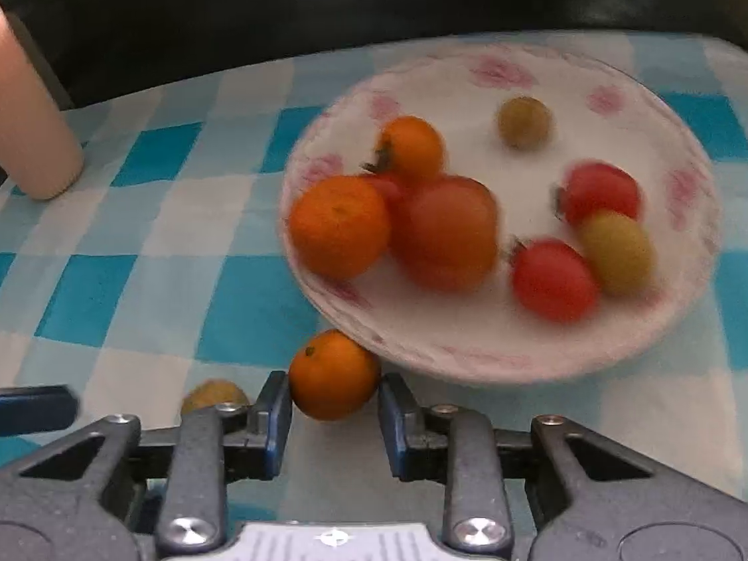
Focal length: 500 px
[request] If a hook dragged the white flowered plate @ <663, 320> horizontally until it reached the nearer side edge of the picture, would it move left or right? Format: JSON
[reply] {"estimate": "right"}
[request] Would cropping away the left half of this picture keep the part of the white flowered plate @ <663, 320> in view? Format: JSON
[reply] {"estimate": "yes"}
